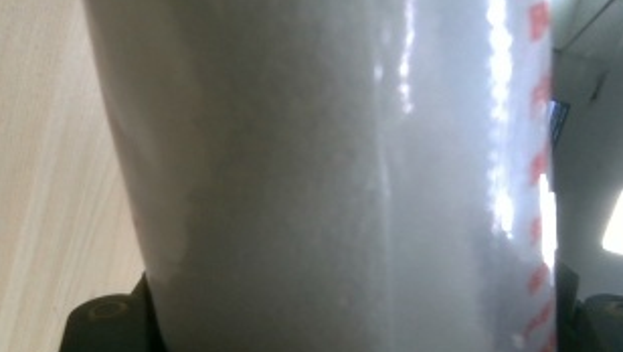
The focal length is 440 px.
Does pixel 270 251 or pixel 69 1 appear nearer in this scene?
pixel 270 251

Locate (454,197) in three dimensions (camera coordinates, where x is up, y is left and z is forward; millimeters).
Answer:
(-3, -20, 62)

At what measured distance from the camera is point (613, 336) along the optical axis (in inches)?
2.54

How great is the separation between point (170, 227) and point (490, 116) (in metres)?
0.048

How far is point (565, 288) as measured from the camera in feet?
0.243

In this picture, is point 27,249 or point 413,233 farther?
point 27,249

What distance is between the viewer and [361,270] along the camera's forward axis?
6.1 centimetres

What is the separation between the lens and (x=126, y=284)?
305 mm

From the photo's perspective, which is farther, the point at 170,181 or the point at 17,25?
the point at 17,25

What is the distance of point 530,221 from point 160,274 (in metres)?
0.057

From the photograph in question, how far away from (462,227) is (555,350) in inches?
1.10

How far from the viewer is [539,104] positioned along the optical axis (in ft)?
0.215

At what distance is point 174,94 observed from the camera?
58mm

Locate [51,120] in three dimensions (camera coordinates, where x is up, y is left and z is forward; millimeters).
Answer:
(26, 123, 204)

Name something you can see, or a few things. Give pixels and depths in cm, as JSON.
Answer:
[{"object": "bag", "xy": [324, 179], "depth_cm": 5.8}]

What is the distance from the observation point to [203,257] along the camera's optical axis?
62mm

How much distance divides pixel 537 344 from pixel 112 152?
0.786ft

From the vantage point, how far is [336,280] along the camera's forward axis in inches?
2.38
